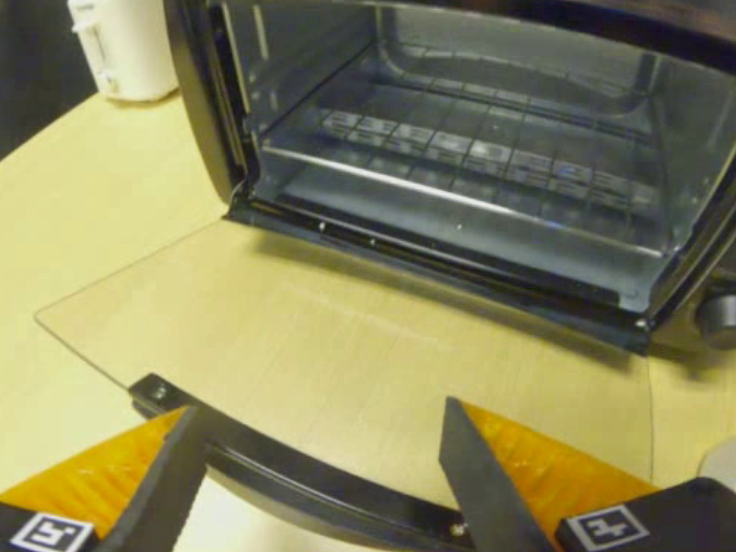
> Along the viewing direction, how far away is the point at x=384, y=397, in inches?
9.9 in
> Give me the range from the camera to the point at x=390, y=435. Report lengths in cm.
23.7 cm
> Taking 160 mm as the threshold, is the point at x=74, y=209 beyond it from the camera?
yes
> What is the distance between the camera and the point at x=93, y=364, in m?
0.270 m
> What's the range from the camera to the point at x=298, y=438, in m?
0.238 m
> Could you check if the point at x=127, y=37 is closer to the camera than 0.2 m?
no
